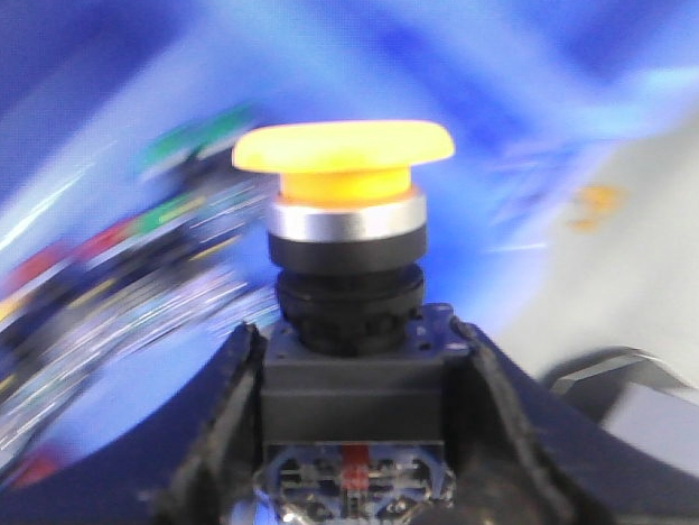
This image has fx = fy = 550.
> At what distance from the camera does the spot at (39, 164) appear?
15.0 inches
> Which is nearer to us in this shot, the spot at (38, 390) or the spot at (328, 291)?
the spot at (328, 291)
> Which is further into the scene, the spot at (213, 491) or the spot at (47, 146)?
the spot at (47, 146)
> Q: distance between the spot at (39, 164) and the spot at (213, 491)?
14.9 inches
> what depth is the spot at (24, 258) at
14.7 inches
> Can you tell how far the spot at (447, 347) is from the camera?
4.1 inches
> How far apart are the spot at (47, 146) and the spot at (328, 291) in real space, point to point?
14.3 inches
